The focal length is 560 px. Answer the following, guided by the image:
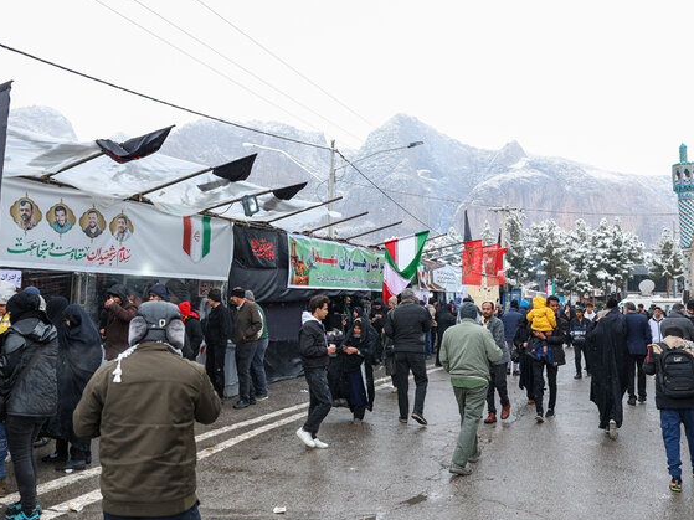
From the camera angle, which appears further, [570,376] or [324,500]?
[570,376]

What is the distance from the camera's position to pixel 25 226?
23.9ft

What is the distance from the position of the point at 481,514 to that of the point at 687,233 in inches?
2368

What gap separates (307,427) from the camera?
271 inches

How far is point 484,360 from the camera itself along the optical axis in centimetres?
642

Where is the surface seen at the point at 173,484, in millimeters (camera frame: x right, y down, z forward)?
(-816, 1054, 2600)

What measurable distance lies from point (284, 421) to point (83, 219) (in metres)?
4.23

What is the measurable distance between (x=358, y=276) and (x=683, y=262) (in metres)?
49.8

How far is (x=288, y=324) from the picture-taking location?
41.3ft

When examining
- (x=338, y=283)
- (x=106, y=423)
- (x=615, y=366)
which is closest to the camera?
(x=106, y=423)

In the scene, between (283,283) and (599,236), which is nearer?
(283,283)

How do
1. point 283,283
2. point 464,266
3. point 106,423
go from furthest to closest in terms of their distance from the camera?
point 464,266 > point 283,283 > point 106,423

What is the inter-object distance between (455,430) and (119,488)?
20.0 feet

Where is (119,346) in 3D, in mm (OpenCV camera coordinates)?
(-2942, 1126, 7113)

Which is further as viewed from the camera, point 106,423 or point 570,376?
point 570,376

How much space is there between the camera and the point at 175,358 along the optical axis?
281cm

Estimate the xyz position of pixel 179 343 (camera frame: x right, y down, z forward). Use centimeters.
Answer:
(-89, 44, 294)

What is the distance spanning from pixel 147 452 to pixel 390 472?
3.84 m

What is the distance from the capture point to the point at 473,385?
20.5 ft

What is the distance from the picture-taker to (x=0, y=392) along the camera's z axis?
444 centimetres

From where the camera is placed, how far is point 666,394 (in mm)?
5701

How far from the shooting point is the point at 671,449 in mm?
5579

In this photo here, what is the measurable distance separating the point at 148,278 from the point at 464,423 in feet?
19.9
